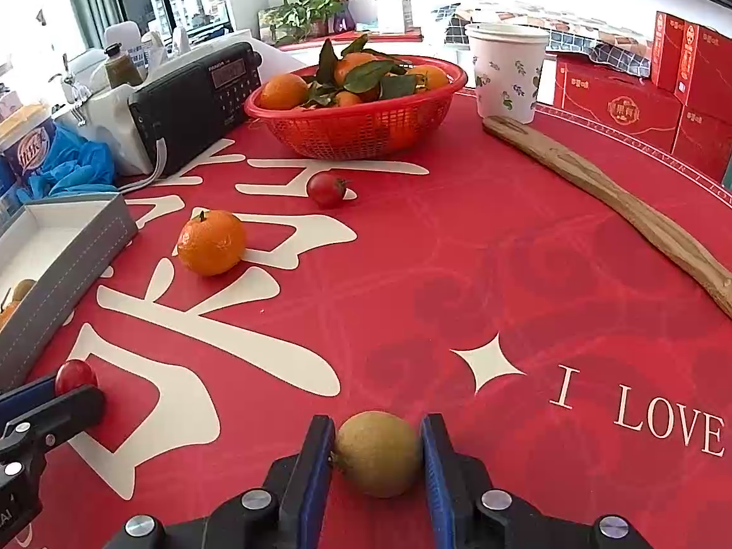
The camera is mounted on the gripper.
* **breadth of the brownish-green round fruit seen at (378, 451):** 27 mm
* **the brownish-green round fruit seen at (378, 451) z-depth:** 104 mm
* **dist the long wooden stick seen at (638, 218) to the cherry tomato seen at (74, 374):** 305 mm
